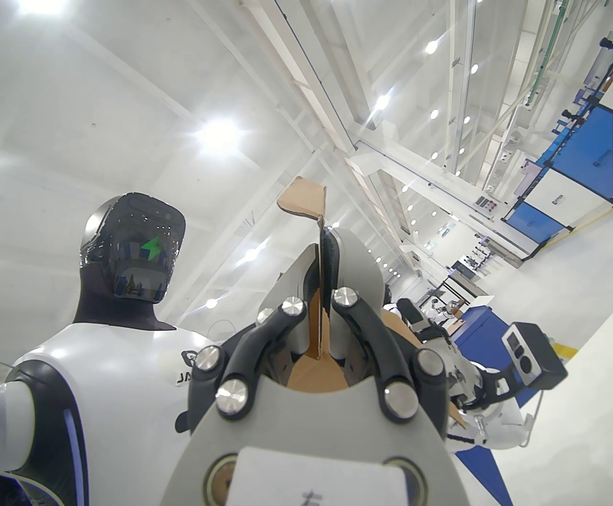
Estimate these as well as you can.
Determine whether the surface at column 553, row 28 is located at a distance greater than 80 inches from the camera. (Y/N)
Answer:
Y
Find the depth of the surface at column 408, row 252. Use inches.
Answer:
Around 264.1 inches.
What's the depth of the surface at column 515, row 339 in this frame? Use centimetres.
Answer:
About 25.1 centimetres.
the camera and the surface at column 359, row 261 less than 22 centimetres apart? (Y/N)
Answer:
Y
